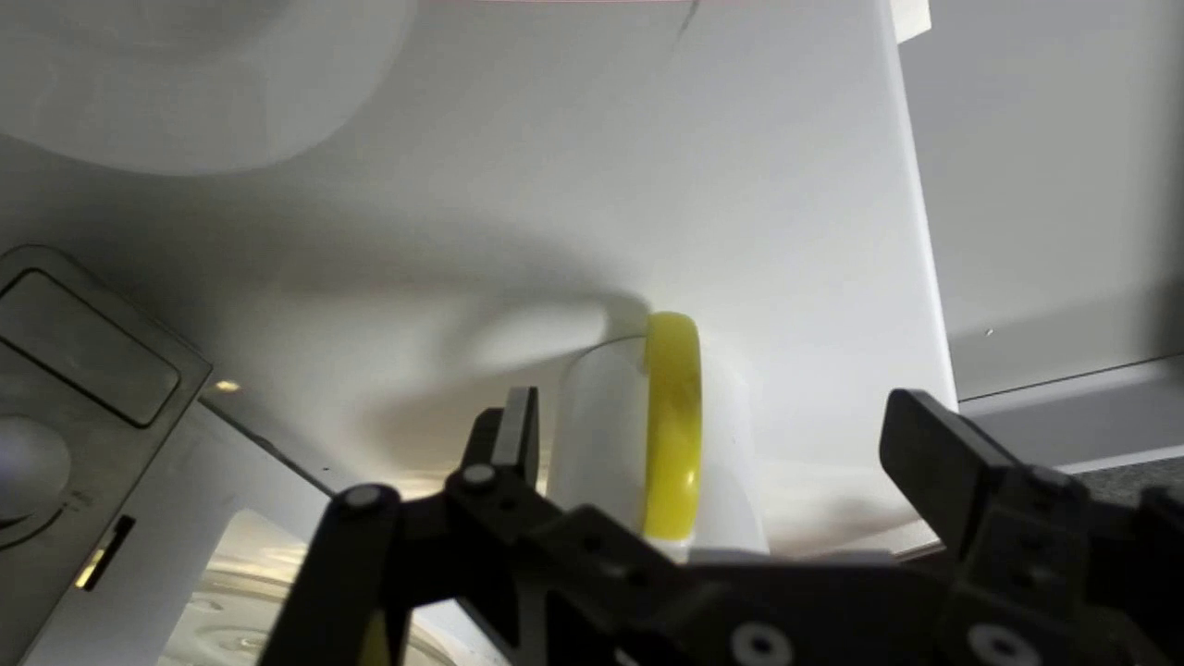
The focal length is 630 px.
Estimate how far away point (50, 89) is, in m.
0.18
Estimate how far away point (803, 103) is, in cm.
17.8
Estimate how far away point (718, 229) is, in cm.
21.0
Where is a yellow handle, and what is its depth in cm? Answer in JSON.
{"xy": [673, 425], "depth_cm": 17.9}
